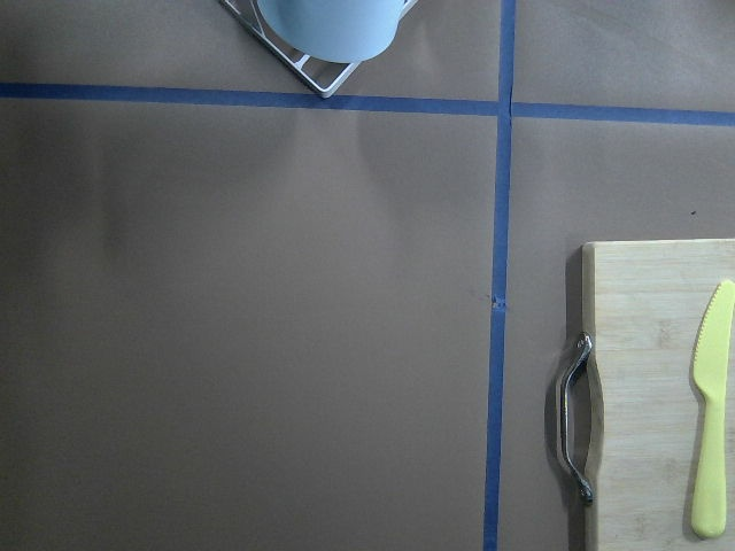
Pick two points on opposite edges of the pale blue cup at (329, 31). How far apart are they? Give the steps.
True size ≈ 5.9 cm
Opposite edges: (275, 31), (395, 31)
Apparent size = 395 - 275 = 120 px
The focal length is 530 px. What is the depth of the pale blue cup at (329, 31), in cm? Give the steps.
Depth = focal length × true size / apparent size = 530 × 5.9 / 120 = 26.1 cm
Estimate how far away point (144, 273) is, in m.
0.357
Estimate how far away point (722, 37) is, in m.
0.372
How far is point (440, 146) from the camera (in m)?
0.365
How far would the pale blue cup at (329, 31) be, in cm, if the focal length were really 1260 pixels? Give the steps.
Depth = focal length × true size / apparent size = 1260 × 5.9 / 120 = 62.0 cm
